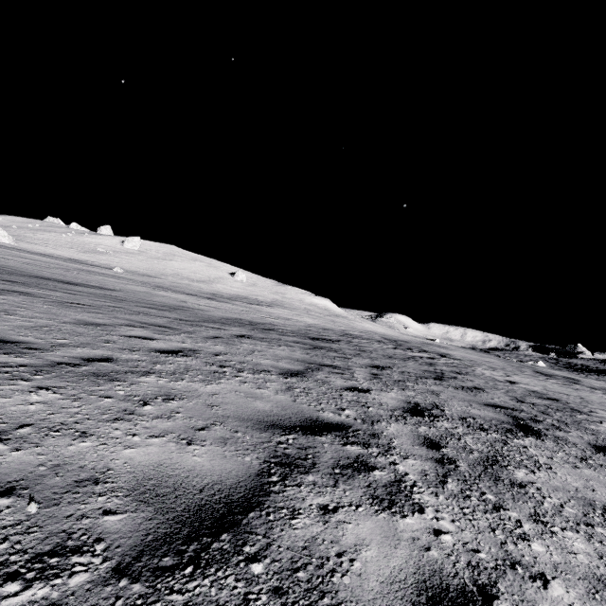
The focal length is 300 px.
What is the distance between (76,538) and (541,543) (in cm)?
268

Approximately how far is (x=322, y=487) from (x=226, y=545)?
2.74 feet

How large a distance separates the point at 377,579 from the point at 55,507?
153 centimetres

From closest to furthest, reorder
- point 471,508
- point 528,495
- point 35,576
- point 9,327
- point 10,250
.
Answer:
point 35,576
point 471,508
point 528,495
point 9,327
point 10,250

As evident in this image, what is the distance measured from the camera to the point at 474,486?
261 centimetres

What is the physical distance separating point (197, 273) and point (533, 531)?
6781 cm

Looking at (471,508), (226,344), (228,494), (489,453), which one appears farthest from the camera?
(226,344)

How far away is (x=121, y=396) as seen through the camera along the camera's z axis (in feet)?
9.28

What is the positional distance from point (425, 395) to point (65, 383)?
19.6ft

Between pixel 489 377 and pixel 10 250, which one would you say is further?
pixel 10 250

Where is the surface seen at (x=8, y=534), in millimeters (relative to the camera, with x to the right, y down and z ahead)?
(-1187, 935, 1224)

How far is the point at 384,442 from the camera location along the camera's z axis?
124 inches

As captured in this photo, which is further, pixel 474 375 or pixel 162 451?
pixel 474 375

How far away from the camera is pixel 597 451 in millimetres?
4801

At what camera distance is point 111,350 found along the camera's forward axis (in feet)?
14.3

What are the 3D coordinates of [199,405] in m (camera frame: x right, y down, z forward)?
(-1.04, 1.03, 3.03)

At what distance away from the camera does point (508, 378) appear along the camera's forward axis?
15906 mm

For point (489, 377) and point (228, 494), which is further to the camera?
point (489, 377)

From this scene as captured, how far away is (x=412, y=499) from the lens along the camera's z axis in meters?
2.17

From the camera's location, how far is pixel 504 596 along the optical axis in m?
1.48

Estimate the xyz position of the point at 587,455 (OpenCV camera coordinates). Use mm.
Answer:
(4138, 2224, 4406)

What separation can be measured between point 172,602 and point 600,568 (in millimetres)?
2486

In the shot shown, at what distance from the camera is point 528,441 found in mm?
4477
